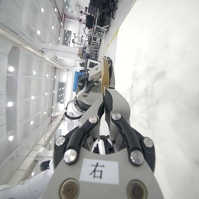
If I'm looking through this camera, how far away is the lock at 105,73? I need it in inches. About 5.4 in from the camera.
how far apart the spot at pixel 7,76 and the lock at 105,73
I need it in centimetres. The distance is about 422.5 cm.
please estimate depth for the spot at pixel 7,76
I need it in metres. Around 2.850 m.
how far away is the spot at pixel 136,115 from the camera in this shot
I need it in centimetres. Close to 27.8 cm.
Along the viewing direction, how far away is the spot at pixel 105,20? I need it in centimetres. 391.1 cm from the camera.
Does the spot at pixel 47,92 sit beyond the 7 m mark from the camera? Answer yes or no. No
